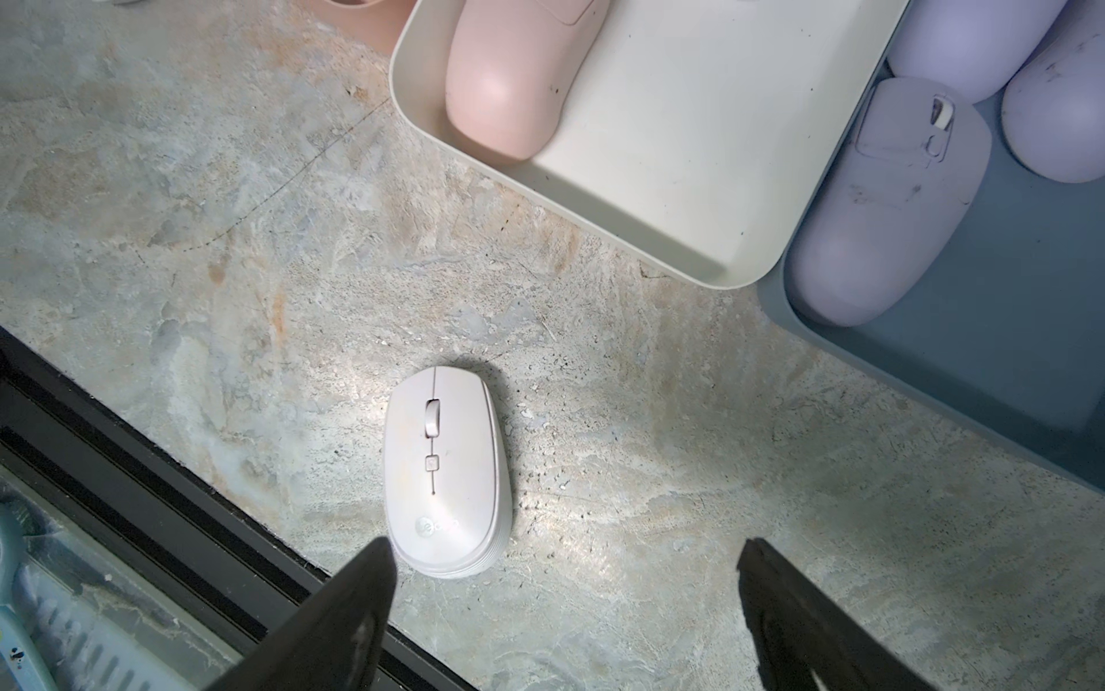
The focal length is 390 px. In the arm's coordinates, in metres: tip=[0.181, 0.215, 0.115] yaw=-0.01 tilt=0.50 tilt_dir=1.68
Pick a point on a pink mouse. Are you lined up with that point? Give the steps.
Pink mouse: at (519, 49)
Going straight down, the gripper lands at: (575, 453)
Offset right in the picture ~ -0.027 m
Offset up in the picture ~ 0.180 m
Picture right, in the arm's axes = (cos(yaw), sin(yaw)) = (cos(-0.01), sin(-0.01)) = (1.000, -0.010)
Picture up, in the arm's axes = (-sin(yaw), cos(yaw)) = (0.010, 1.000)
Move = offset right * picture right + offset up * picture up = -0.027 * (1.000, -0.010) + 0.180 * (0.010, 1.000) = (-0.025, 0.180) m
Target = tip + move = (0.181, 0.215) + (-0.025, 0.180) = (0.156, 0.395) m
Length of the move = sqrt((-0.025)**2 + 0.180**2) = 0.182 m
Lined up (within 0.02 m)? 0.182 >= 0.02, so no
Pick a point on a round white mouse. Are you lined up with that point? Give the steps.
Round white mouse: at (446, 481)
Going straight down, the gripper lands at: (575, 453)
Offset right in the picture ~ -0.059 m
Offset up in the picture ~ -0.007 m
Picture right, in the arm's axes = (cos(yaw), sin(yaw)) = (cos(-0.01), sin(-0.01)) = (1.000, -0.010)
Picture up, in the arm's axes = (-sin(yaw), cos(yaw)) = (0.010, 1.000)
Move = offset right * picture right + offset up * picture up = -0.059 * (1.000, -0.010) + (-0.007) * (0.010, 1.000) = (-0.059, -0.006) m
Target = tip + move = (0.181, 0.215) + (-0.059, -0.006) = (0.122, 0.209) m
Length of the move = sqrt((-0.059)**2 + (-0.006)**2) = 0.059 m
Lined up (within 0.02 m)? 0.059 >= 0.02, so no
